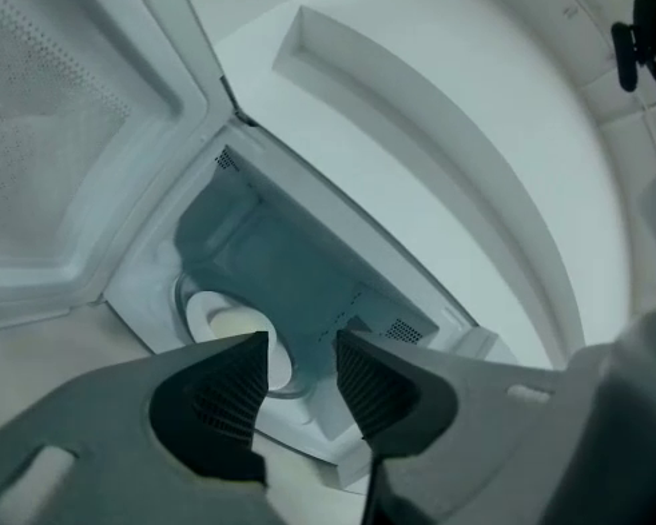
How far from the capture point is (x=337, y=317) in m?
0.438

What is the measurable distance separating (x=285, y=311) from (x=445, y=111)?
0.665 metres

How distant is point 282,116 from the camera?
475mm

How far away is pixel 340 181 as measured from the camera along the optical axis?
1.696 feet

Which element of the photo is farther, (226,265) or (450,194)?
(450,194)

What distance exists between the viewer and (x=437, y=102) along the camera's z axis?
0.414 m

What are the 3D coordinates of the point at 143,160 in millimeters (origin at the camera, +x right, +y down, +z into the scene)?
(-130, -68, 97)

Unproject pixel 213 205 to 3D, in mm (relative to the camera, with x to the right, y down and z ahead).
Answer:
(-170, -82, 261)

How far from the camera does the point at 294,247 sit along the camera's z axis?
0.435 m

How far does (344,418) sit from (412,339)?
0.120m

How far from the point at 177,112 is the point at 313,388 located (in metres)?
0.334

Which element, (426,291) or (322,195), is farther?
(426,291)

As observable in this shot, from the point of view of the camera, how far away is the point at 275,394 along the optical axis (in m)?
0.213

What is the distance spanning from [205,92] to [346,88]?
1.972 feet

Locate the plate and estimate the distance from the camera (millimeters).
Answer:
[223, 321], 209 millimeters

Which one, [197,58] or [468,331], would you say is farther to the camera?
[468,331]

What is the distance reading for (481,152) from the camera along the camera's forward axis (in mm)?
464

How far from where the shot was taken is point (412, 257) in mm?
189
